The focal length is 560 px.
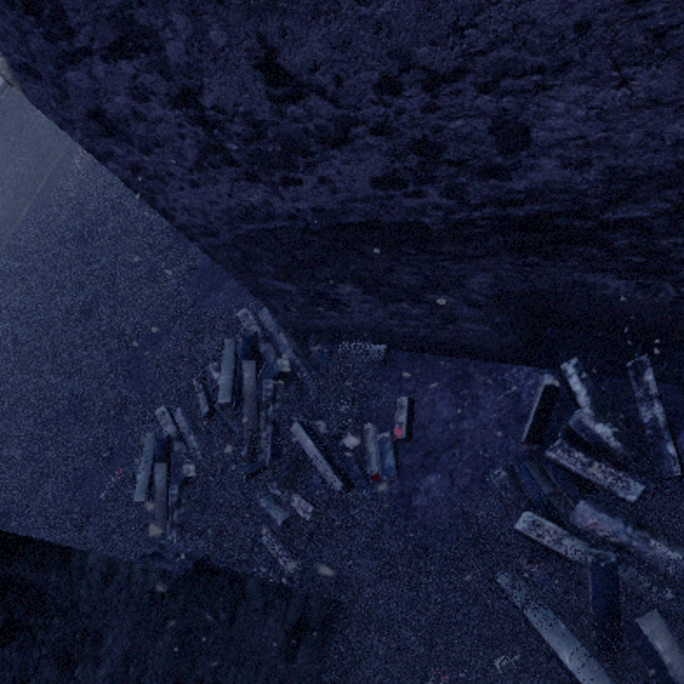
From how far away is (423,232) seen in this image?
4.44 metres

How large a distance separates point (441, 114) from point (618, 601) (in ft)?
11.3

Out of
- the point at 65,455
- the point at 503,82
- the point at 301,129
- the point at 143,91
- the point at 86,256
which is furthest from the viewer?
the point at 86,256

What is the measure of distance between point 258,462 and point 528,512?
333 centimetres

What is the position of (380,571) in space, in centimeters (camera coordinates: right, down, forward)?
(36, 225, 525)

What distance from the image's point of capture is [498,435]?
568 cm

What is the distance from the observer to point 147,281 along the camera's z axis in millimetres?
11427

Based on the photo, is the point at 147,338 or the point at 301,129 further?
the point at 147,338

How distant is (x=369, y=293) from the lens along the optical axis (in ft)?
19.2

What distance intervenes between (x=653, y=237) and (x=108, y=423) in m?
8.65

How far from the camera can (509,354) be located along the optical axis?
5835mm

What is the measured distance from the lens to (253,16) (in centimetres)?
322

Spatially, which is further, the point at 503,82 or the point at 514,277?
the point at 514,277

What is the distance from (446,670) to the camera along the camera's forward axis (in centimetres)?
463

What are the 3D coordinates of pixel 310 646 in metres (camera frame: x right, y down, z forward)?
(-0.29, 2.80, 4.83)

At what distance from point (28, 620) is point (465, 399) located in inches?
180

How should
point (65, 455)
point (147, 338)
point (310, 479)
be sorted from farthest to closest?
point (147, 338)
point (65, 455)
point (310, 479)

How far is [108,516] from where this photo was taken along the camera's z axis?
789cm

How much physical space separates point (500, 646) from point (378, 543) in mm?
1556

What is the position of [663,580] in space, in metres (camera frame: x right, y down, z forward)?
(2.32, 1.75, 4.07)

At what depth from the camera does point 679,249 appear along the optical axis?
11.6ft

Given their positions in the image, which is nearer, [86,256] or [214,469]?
[214,469]

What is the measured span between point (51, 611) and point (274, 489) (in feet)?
10.9
